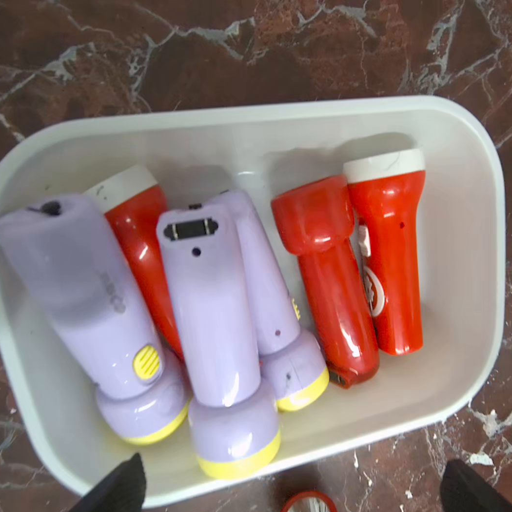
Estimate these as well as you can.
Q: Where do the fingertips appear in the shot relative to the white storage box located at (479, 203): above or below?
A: Below.
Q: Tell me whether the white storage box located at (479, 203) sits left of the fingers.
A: Nope.
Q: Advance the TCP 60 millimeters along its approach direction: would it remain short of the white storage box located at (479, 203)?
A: Yep.
